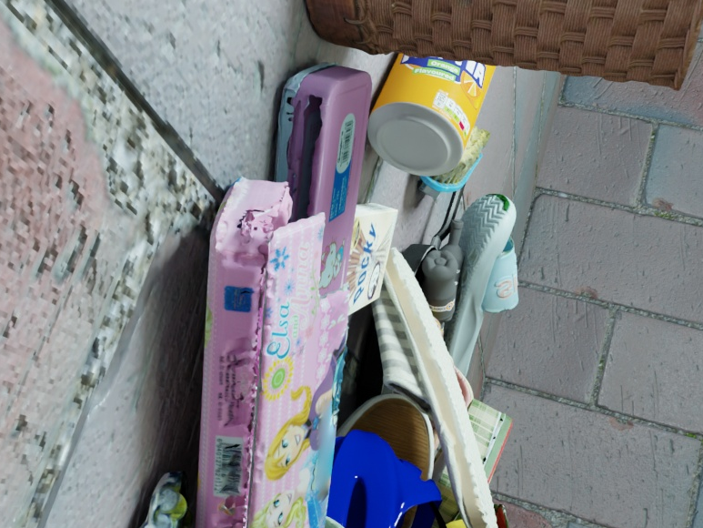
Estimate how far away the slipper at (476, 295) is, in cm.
96.7
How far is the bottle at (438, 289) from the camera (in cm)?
87.8
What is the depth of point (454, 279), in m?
0.901
